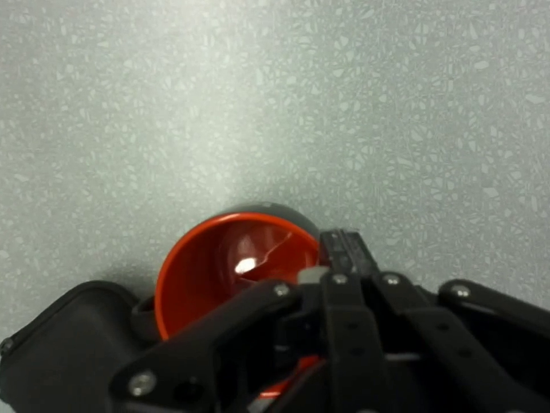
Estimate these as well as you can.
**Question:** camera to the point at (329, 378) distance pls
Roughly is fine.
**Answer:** approximately 8 cm

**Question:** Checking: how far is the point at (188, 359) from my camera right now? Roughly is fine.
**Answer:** approximately 9 cm

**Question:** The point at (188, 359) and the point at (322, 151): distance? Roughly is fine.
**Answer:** approximately 19 cm

